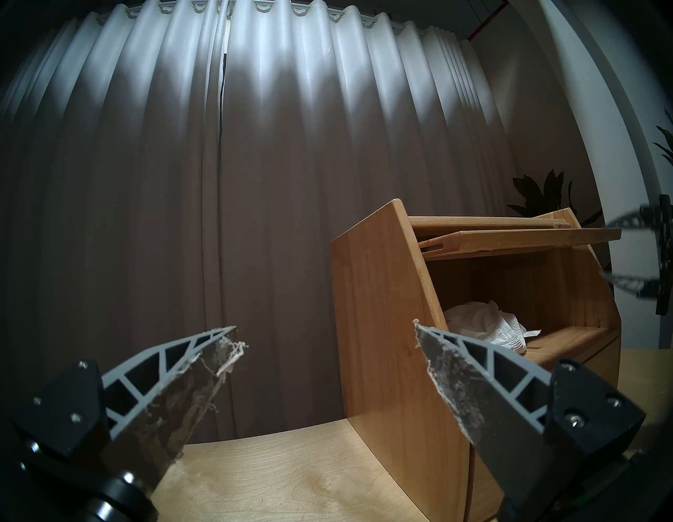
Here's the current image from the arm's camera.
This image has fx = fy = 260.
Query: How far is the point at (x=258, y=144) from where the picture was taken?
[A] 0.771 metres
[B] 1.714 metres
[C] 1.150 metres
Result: C
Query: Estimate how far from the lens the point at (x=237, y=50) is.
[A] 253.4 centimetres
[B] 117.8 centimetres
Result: B
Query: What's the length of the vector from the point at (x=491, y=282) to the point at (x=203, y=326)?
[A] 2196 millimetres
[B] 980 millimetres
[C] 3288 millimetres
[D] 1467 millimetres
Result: B
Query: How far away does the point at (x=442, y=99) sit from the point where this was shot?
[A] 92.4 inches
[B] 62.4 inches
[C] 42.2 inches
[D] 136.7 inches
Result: B
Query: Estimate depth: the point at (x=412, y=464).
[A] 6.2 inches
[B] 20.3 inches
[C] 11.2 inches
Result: C
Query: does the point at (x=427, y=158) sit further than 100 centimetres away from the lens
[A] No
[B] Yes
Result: B
